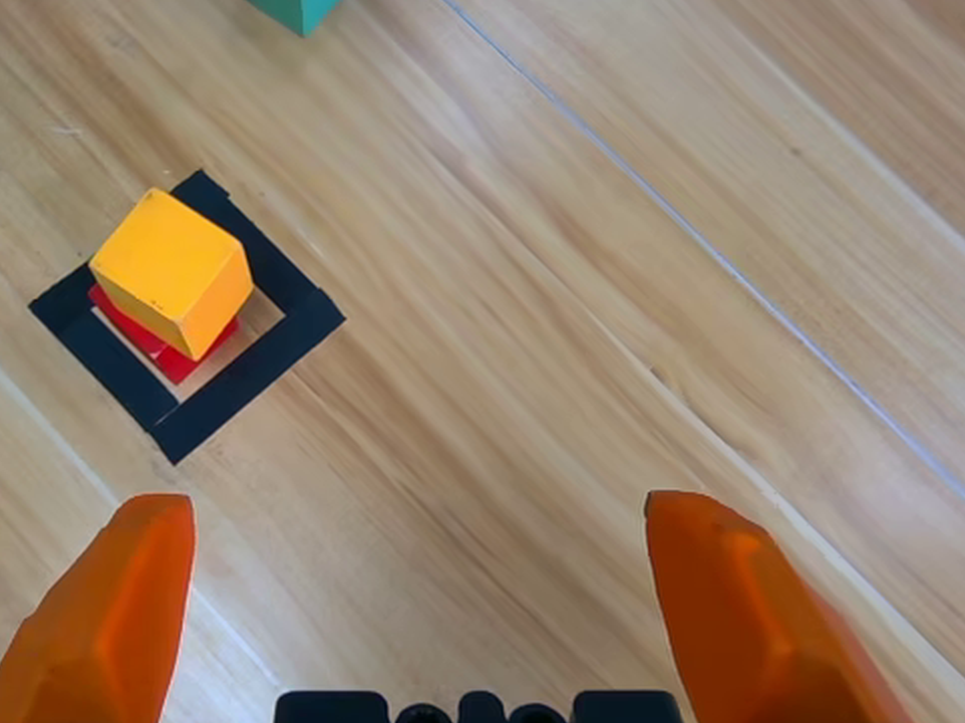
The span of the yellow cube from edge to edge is 54 millimetres.
